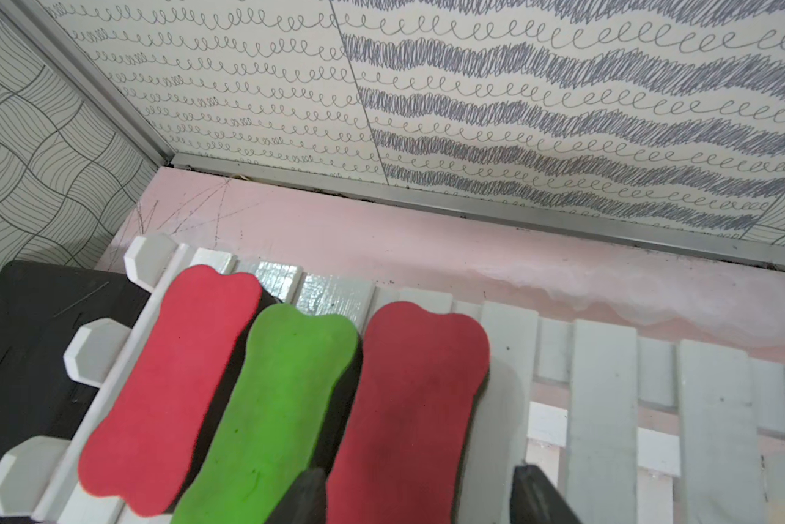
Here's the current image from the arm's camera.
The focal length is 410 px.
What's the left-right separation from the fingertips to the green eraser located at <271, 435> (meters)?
Close to 0.041 m to the left.
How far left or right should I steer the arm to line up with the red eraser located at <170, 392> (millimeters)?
Estimate: 77 mm to the left.
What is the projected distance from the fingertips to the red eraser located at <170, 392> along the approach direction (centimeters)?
That'd be 3.4 cm.
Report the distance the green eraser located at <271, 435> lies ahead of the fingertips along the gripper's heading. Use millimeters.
20 mm.
